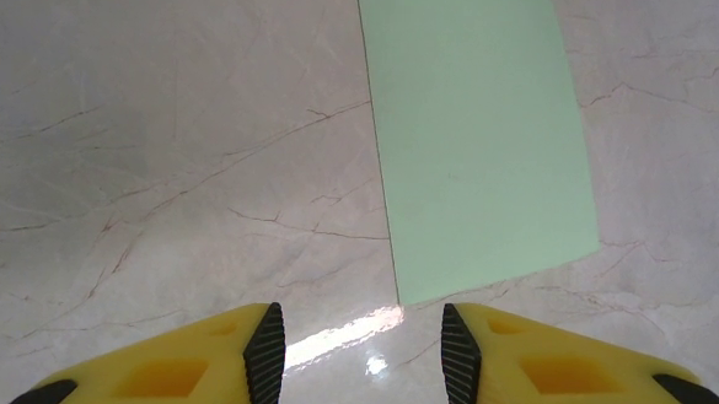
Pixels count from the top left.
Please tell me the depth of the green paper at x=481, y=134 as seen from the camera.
20.2 centimeters
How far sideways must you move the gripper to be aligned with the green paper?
5.1 centimeters right
